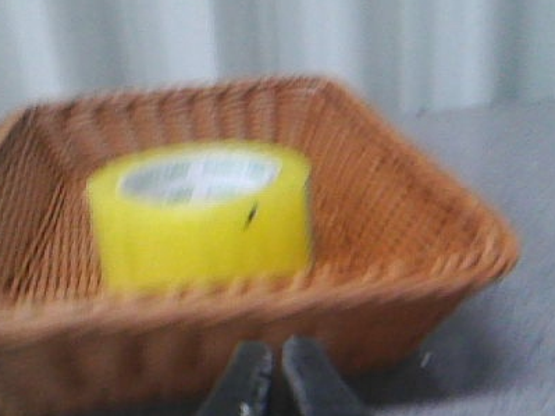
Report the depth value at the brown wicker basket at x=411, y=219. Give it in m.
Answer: Roughly 0.33 m.
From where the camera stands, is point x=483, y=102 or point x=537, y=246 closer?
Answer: Point x=537, y=246 is closer to the camera.
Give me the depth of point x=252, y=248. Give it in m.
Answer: Somewhere near 0.30 m.
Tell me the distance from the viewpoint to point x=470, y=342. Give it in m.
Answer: I'd say 0.31 m.
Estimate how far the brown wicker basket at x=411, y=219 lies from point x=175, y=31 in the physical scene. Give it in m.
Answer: About 0.41 m.
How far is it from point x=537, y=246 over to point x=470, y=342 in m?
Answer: 0.12 m or so.
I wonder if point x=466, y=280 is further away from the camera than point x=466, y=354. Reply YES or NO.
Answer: NO
